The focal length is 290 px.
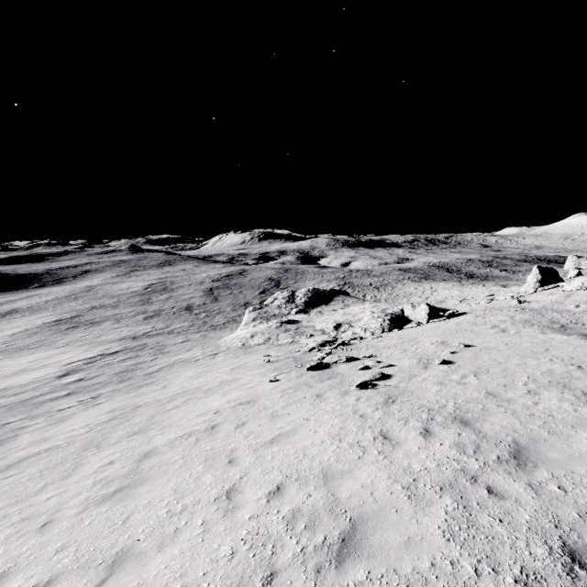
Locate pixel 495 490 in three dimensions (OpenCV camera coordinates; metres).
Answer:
(3.69, 3.59, 5.36)

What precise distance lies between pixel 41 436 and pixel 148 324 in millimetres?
39065

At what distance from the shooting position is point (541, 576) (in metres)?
3.83

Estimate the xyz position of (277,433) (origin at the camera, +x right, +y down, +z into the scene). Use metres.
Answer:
(-0.50, 4.34, 9.10)

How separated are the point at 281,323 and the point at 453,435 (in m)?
28.5

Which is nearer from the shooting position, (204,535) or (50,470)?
(204,535)

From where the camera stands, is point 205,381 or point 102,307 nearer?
point 205,381

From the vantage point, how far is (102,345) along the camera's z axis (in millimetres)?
36500

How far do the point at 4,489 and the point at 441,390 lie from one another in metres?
13.8

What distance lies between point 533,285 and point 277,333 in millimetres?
27215

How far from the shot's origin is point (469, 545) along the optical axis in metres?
4.37

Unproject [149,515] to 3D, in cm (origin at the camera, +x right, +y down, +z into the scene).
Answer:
(-306, 473, 626)

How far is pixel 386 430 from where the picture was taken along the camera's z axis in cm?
811

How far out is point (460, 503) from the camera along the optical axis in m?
5.19

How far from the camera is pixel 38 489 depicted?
8117 mm

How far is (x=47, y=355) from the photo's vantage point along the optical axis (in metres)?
33.3

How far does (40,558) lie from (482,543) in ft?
25.6

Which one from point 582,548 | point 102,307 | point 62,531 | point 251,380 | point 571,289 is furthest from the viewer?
point 102,307

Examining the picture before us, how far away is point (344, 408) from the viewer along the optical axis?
398 inches

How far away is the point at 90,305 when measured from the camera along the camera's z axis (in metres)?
66.4

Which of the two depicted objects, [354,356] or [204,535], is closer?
[204,535]

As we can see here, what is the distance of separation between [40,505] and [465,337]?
19525 mm

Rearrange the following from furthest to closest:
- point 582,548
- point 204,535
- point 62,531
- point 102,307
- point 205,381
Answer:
point 102,307
point 205,381
point 62,531
point 204,535
point 582,548
